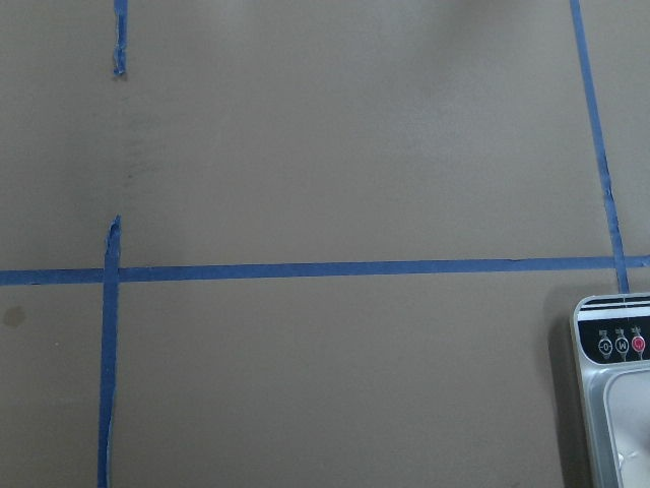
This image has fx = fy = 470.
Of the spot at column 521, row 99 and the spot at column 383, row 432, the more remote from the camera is the spot at column 521, row 99.
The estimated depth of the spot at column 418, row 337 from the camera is 35.5 cm.
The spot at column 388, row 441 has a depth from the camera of 33.7 cm.
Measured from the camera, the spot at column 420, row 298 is 36.1 cm away.
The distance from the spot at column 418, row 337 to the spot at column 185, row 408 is 17.4 cm.
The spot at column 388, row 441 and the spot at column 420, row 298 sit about 10.6 cm from each other.
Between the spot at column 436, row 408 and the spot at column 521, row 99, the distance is 26.9 cm.
